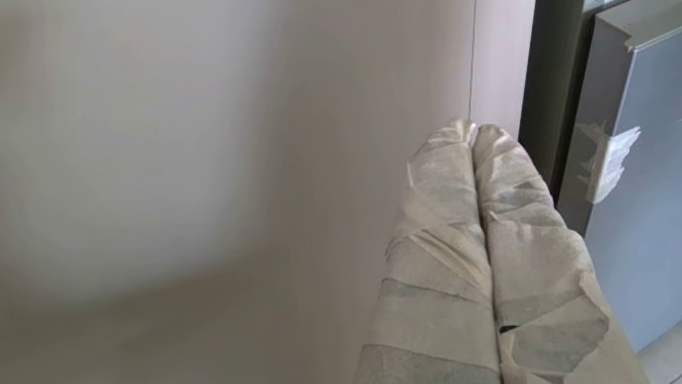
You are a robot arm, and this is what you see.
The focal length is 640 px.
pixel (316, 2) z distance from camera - 431 millimetres.
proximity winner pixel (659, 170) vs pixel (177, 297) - Pixel (177, 297).
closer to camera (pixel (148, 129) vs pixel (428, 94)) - Pixel (148, 129).
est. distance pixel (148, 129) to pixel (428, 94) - 231 millimetres.
